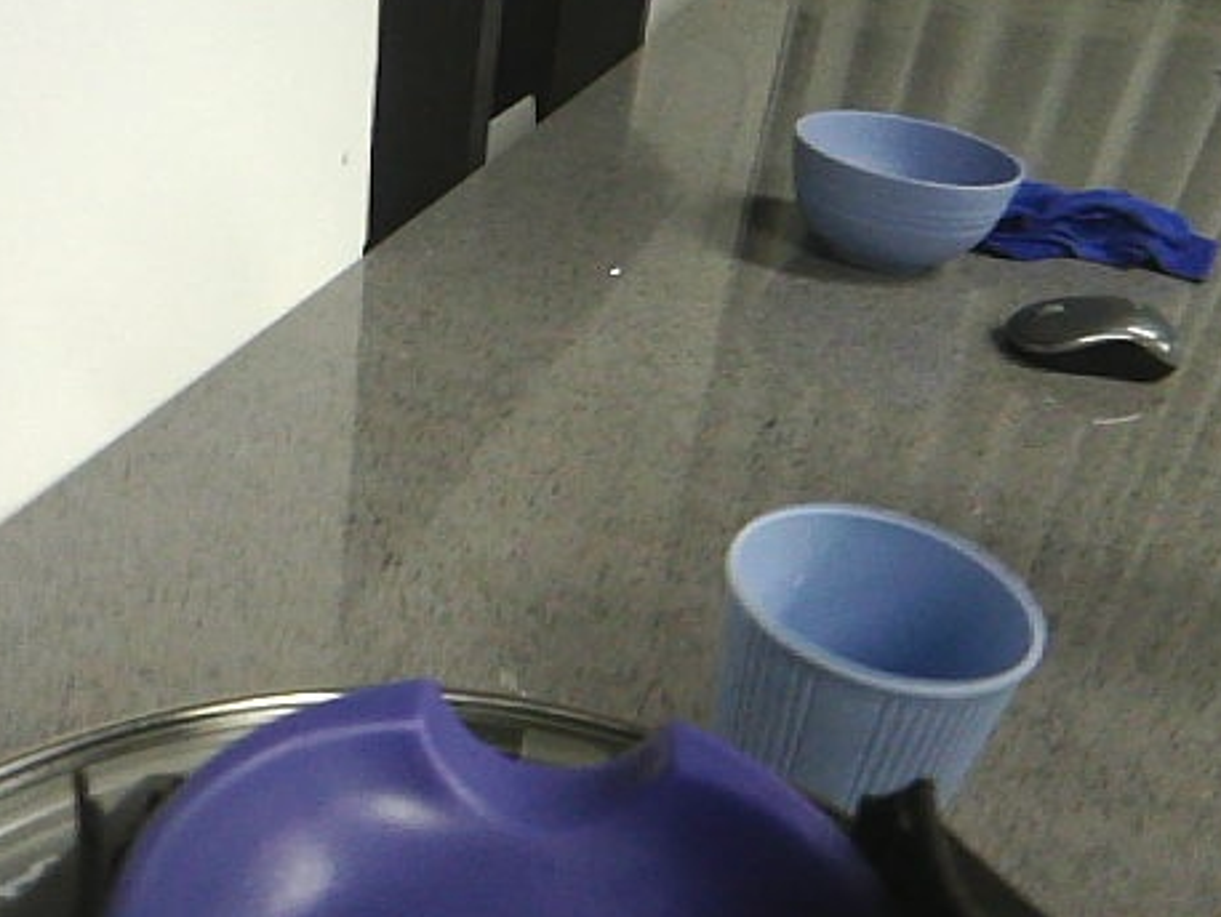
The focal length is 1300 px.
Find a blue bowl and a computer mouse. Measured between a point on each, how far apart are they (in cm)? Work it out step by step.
Blue bowl: at (907, 185), depth ≈ 77.6 cm
Computer mouse: at (1089, 337), depth ≈ 73.1 cm
Difference across the image ≈ 13.0 cm
Depth difference = 77.6 - 73.1 = 4.5 cm
Total distance = √(difference across the image² + depth difference²) = √(13.0² + 4.5²) = 13.8 cm
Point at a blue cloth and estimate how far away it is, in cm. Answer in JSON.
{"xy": [1107, 227], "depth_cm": 91.3}
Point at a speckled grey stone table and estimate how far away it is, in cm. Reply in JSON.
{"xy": [558, 427], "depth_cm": 61.1}
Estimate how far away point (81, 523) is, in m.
0.49
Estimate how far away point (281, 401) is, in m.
0.59
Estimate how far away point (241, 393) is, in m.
0.59
